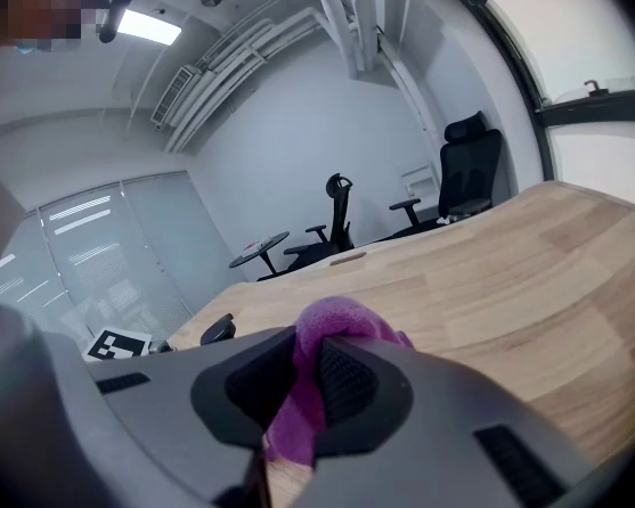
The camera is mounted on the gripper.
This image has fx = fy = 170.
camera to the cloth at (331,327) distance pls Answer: 3.9 inches.
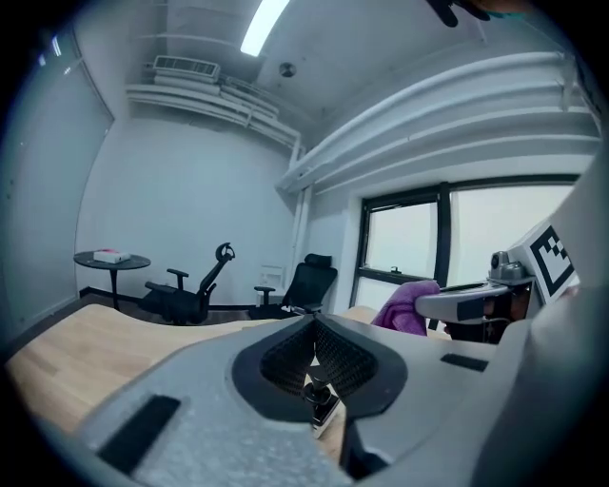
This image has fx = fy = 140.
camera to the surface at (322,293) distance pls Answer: 55.1 inches.
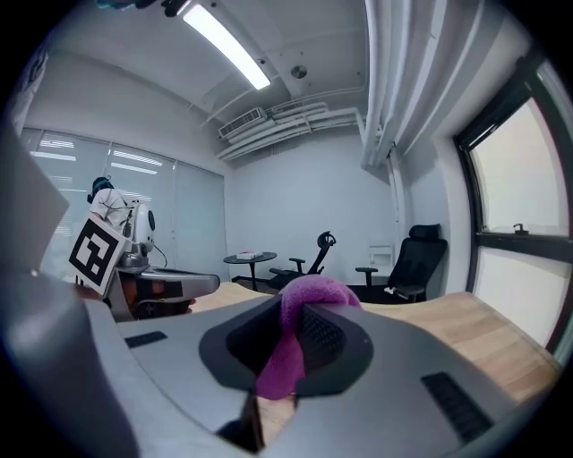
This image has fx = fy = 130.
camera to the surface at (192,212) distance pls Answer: 79.6 inches.
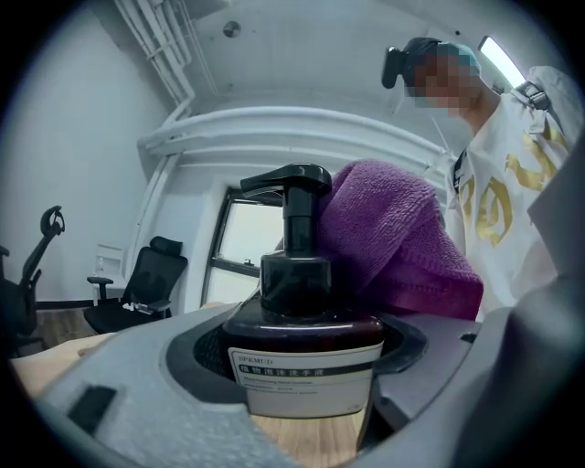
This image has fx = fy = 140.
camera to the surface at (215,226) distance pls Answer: 54.5 inches.
